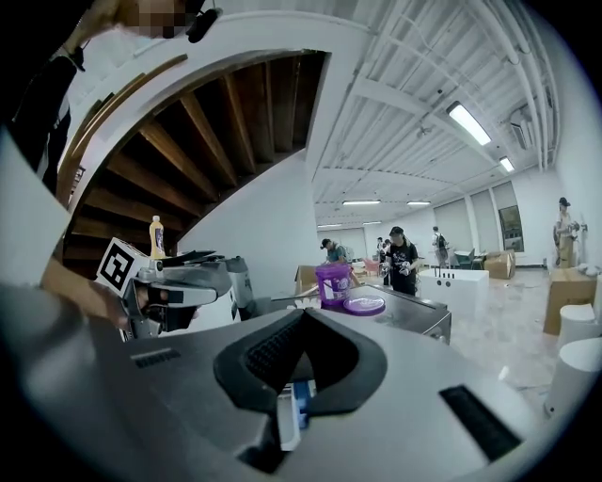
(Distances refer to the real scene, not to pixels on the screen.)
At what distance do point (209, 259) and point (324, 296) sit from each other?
1.785 ft

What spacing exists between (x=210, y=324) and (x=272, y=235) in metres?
1.340

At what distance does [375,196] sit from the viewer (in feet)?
13.381

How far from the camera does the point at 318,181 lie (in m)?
2.889

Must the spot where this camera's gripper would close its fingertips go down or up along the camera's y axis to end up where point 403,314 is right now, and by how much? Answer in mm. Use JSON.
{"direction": "down", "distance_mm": 190}

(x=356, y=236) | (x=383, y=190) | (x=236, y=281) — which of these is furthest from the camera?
(x=356, y=236)

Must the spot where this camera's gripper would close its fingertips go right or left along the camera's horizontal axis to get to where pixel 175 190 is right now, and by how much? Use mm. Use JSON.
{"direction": "left", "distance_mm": 1158}

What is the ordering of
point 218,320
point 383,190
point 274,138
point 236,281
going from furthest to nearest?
point 383,190 > point 274,138 > point 236,281 > point 218,320

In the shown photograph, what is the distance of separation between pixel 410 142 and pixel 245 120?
8.011ft

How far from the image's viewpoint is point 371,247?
17.222 feet

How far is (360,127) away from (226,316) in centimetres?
234.1

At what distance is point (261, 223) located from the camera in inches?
64.91

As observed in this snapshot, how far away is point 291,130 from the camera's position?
1301 mm

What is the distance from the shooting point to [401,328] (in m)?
0.313

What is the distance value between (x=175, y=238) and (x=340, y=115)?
2.296m

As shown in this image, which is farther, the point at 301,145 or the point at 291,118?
the point at 301,145

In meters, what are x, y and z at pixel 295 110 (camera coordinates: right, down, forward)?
(-0.095, -1.372, 1.197)

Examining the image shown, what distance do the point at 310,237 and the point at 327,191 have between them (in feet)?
7.354

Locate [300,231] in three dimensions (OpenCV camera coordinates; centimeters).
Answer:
(-5.4, -11.8, 177.9)

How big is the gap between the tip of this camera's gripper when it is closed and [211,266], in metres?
0.545

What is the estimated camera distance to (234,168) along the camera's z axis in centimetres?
142.4

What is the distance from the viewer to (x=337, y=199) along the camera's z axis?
4180mm

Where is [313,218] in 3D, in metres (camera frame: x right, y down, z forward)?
(0.116, -0.283, 1.848)

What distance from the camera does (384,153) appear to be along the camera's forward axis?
2103 millimetres

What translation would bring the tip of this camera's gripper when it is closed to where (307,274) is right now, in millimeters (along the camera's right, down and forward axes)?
(28, 258, 1177)

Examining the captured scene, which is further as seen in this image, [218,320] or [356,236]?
[356,236]

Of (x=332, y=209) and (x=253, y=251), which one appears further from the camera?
(x=332, y=209)
